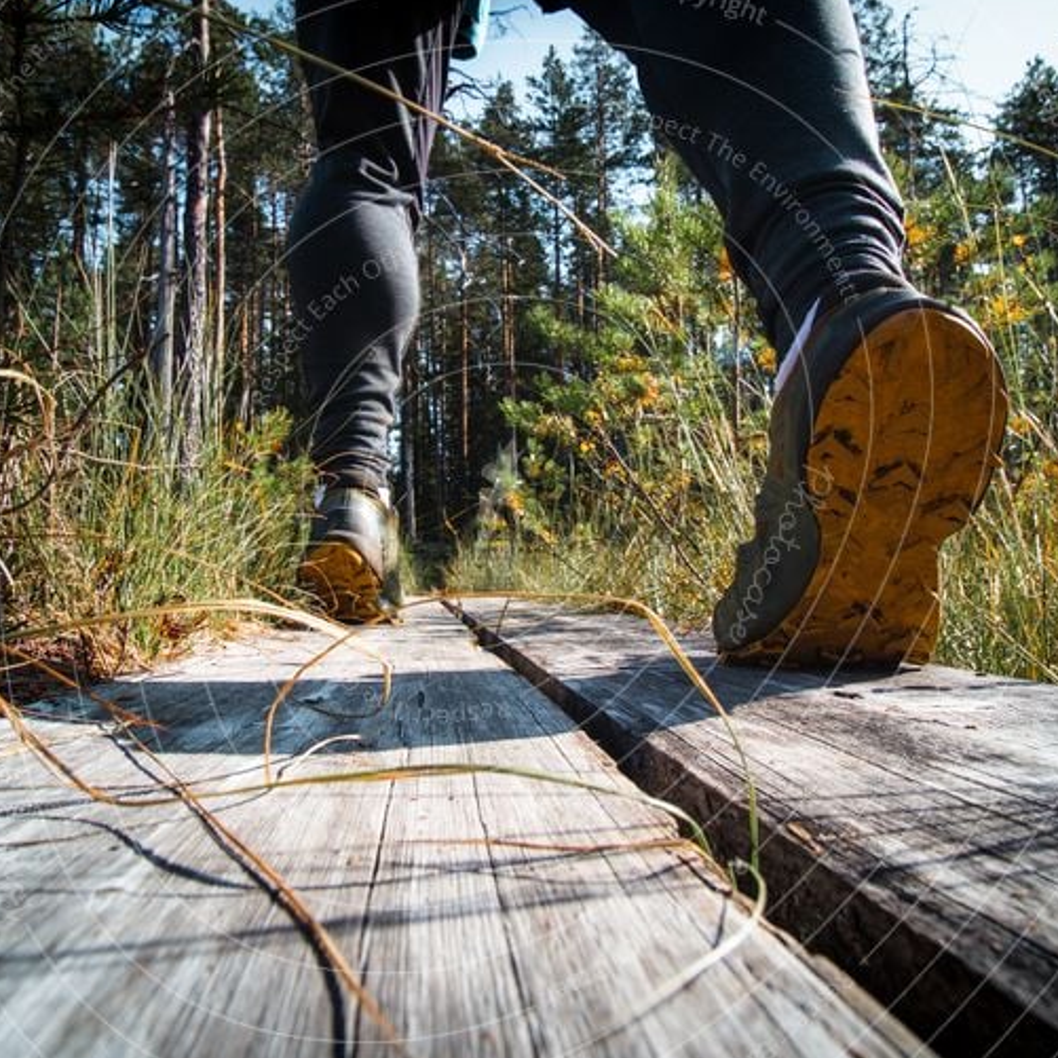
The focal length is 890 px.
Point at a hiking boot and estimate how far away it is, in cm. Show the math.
Location: (866, 484)
Opposite edges: (799, 662), (930, 298)
Size in the image = sqrt((930 - 799)**2 + (662 - 298)**2) = 387 px
Actual size ~ 24.0 cm
Distance = focal length * actual size / size in the image = 890 * 24.0 / 387 = 55.2 cm
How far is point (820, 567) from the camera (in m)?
0.559
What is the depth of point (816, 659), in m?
0.594
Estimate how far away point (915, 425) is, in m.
0.542
